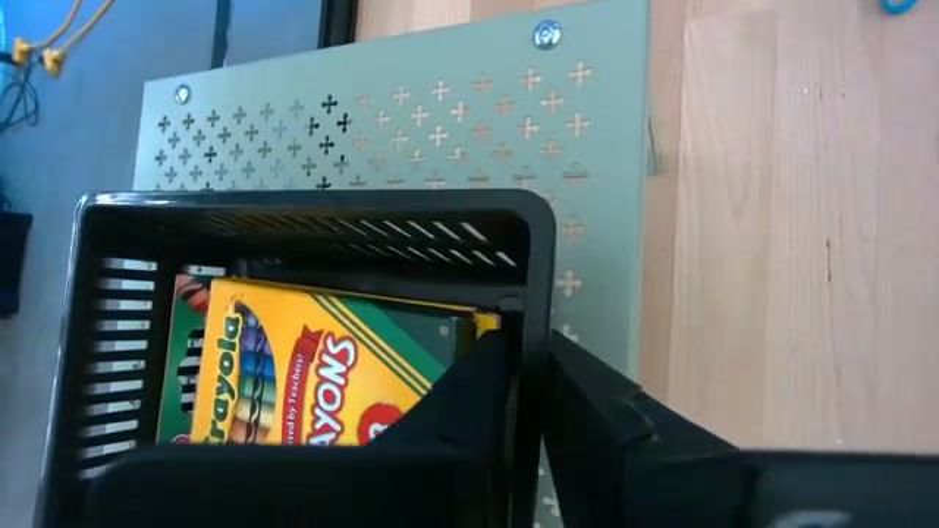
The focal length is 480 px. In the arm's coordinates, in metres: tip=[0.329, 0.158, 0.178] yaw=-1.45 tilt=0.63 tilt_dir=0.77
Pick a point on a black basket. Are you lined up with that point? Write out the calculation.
Black basket: pixel (448, 247)
Spot straight below the gripper: (620, 341)
Offset right in the picture ≈ -0.020 m
Offset up in the picture ≈ 0.026 m
Picture right, in the arm's axes = (cos(yaw), sin(yaw)) = (cos(-1.45), sin(-1.45)) = (0.121, -0.993)
Picture up, in the arm's axes = (-sin(yaw), cos(yaw)) = (0.993, 0.121)
Move = offset right × picture right + offset up × picture up = -0.020 × (0.121, -0.993) + 0.026 × (0.993, 0.121) = (0.023, 0.023) m
Goal = tip + move = (0.329, 0.158) + (0.023, 0.023) = (0.352, 0.181) m
Length of the move = √(0.023² + 0.023²) = 0.033 m
Lined up (within 0.02 m)? 0.033 ≥ 0.02, so no
